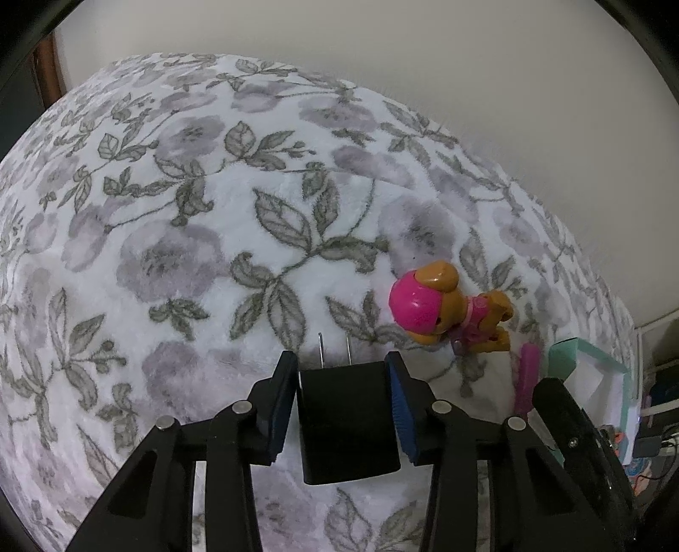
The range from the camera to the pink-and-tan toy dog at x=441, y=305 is 0.120 metres.
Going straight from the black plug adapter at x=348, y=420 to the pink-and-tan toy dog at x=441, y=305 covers 0.069 metres.
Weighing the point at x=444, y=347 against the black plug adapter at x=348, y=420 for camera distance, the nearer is the black plug adapter at x=348, y=420.
